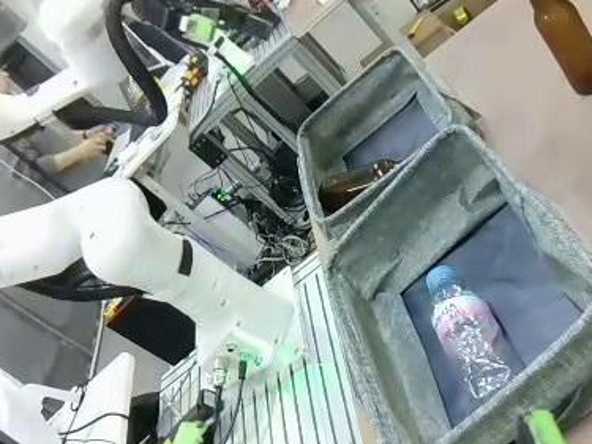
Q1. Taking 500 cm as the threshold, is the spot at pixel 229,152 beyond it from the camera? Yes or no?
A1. no

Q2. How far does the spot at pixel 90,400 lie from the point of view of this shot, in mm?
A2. 1127 mm

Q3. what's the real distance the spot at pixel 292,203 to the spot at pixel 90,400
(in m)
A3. 1.612 m

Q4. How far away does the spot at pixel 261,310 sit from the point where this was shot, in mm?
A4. 972 mm

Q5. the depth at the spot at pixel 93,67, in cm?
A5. 77.6 cm

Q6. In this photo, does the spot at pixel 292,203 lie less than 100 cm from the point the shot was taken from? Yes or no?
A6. no

